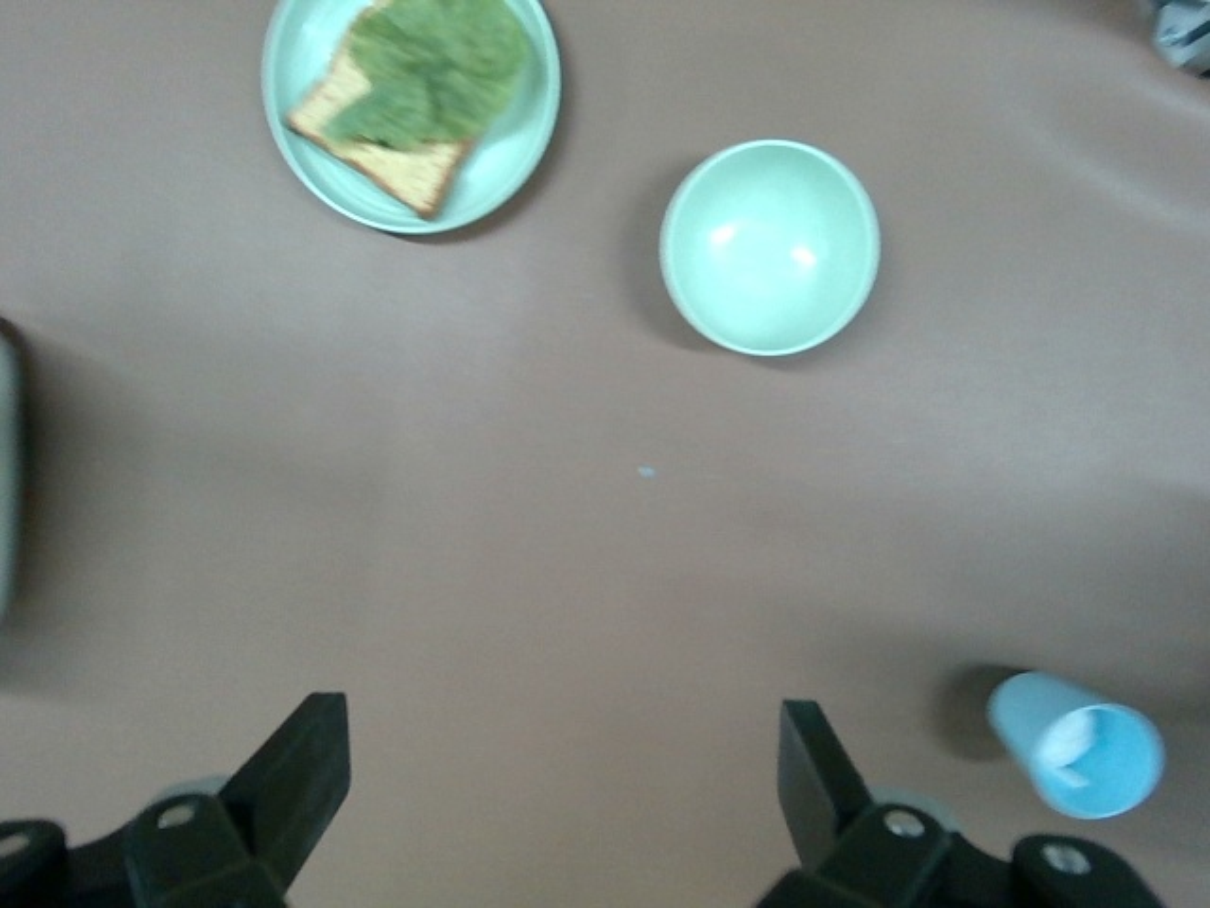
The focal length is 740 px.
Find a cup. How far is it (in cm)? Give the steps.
Pixel: (1089, 751)
Endpoints: (1046, 801), (1095, 693)
Size in pixels = sqrt((1095 - 1046)^2 + (801 - 693)^2) = 119 px
True size ≈ 7.9 cm
Distance = focal length * true size / size in pixels = 740 * 7.9 / 119 = 49.1 cm
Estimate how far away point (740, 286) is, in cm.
50.4
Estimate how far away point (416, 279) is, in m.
0.526
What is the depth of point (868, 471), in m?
0.530
